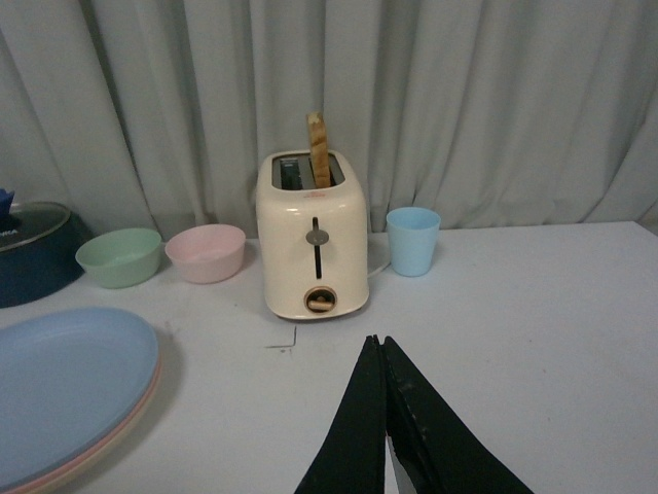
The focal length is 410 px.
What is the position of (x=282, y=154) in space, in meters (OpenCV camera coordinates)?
(-0.070, -0.143, 0.605)

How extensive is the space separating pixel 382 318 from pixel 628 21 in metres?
0.517

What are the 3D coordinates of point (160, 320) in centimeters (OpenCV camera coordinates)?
(-22.0, 9.0, 53.3)

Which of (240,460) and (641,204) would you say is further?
(641,204)

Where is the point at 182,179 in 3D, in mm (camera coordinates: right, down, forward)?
(-230, -113, 639)

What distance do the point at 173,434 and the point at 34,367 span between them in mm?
204

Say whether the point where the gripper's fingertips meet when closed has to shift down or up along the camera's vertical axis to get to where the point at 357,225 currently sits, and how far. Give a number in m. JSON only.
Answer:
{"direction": "up", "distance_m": 0.052}

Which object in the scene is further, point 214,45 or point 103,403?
point 214,45

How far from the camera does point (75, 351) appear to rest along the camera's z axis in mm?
474

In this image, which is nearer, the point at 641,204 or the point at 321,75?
the point at 321,75

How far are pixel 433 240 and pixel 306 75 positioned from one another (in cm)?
29.0

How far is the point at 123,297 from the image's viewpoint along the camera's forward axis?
582mm

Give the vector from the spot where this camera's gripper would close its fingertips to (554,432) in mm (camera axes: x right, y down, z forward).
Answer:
(200, 144, 274)

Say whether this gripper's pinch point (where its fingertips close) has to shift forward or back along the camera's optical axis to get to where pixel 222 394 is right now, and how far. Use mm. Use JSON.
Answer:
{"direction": "forward", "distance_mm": 319}

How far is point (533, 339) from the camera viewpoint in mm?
485

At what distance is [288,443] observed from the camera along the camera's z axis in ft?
1.213

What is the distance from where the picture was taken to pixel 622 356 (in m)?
0.453

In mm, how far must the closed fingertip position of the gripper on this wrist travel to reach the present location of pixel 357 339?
398

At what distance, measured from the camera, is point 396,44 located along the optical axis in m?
0.558

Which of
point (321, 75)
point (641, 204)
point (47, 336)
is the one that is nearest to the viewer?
point (47, 336)

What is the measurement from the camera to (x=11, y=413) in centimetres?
40.2

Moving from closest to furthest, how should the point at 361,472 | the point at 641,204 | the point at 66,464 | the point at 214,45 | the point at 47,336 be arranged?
the point at 361,472, the point at 66,464, the point at 47,336, the point at 214,45, the point at 641,204

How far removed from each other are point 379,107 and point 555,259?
361 mm

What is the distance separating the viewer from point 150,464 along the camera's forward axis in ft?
1.162

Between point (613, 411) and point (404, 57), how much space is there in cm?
49.0

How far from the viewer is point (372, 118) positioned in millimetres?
588

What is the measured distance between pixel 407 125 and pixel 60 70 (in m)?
0.475
